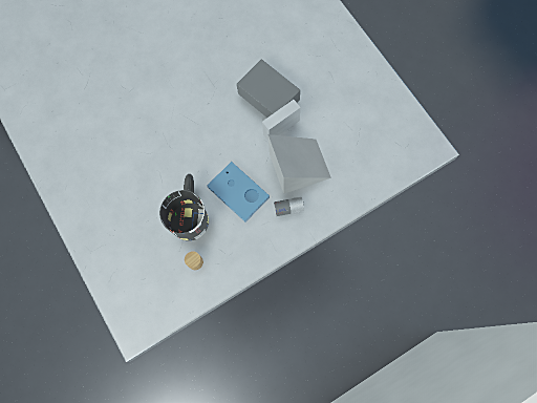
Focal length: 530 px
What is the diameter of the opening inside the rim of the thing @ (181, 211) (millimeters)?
71
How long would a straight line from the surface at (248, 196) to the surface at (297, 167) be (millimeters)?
109
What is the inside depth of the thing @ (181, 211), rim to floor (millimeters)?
68
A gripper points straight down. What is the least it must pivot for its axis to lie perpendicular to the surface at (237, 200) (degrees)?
0
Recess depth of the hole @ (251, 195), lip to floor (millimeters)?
8
